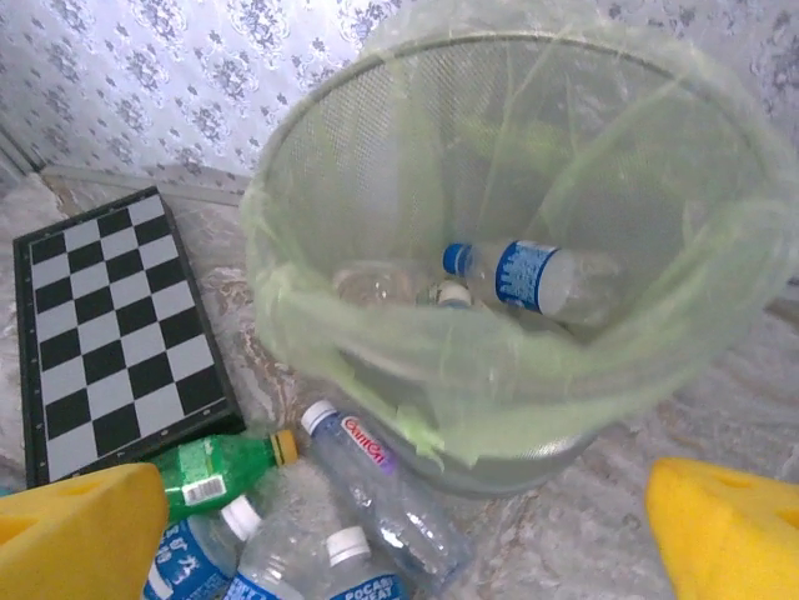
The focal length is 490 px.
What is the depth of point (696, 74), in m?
0.269
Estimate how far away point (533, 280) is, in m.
0.384
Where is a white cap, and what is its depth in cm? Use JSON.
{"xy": [320, 409], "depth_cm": 43.5}
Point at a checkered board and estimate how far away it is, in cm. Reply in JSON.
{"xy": [126, 378], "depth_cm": 47.1}
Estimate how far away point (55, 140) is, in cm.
71.6
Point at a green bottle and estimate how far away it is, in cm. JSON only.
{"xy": [206, 471], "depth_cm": 39.5}
